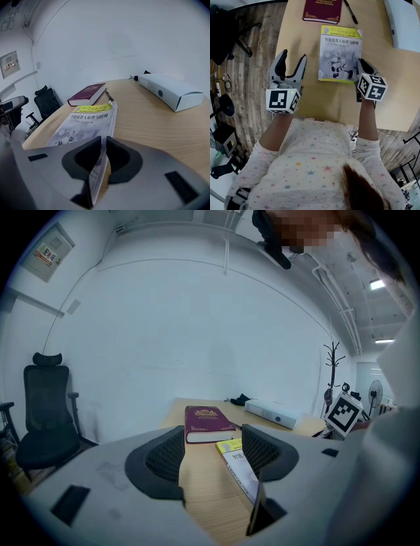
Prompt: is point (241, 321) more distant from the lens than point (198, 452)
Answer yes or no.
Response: Yes

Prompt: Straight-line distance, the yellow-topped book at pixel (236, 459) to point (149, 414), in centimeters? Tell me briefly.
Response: I'd say 75.4 cm.

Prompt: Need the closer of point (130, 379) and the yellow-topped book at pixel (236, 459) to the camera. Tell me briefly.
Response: The yellow-topped book at pixel (236, 459) is closer.

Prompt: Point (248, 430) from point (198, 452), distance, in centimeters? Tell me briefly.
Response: Roughly 23.0 cm in a straight line.

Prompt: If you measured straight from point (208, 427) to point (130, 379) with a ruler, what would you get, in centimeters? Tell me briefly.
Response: About 72.9 cm.

